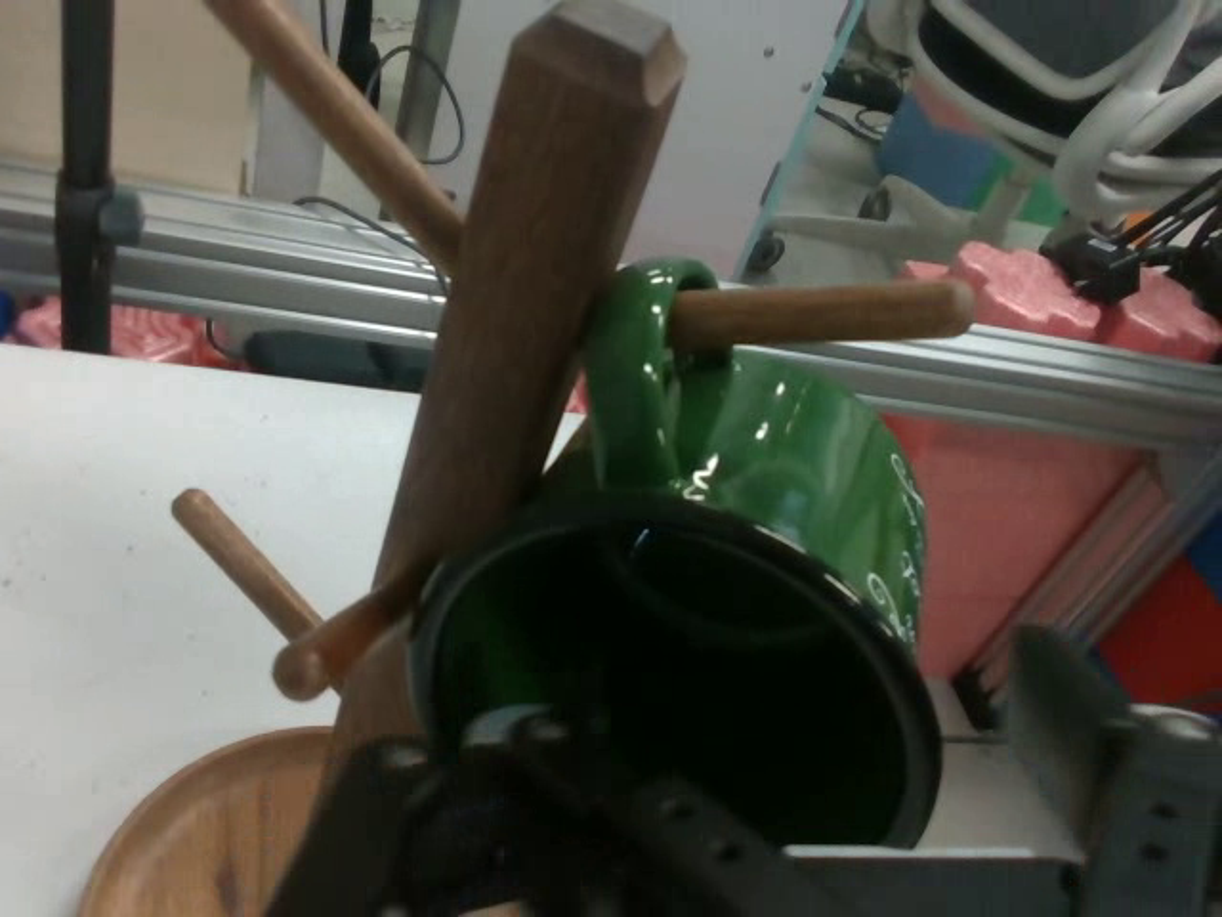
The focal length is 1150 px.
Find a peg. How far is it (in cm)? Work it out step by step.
Position in the image: (821, 312)
Edge pixels: (668, 321), (973, 306)
Size in the image = √((973 - 668)² + (321 - 306)²) = 305 px
Actual size ≈ 5.0 cm
Depth = focal length × actual size / size in the image = 1150 × 5.0 / 305 = 18.9 cm
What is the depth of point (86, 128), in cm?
58.8
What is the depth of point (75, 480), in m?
0.502
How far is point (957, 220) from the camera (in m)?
2.074
